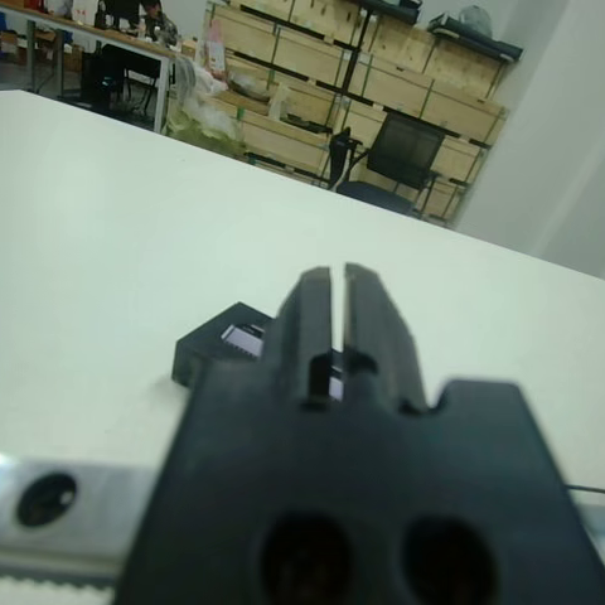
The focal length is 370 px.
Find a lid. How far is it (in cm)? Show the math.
Location: (226, 347)
Opposite edges: (172, 376), (268, 316)
Span in the image = √((268 - 172)² + (376 - 316)²) = 113 px
Real span ≈ 5.8 cm
Depth = focal length × real span / span in the image = 370 × 5.8 / 113 = 19.0 cm
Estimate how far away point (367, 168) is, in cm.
254.3
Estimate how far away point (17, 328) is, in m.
0.186
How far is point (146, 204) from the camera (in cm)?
35.9
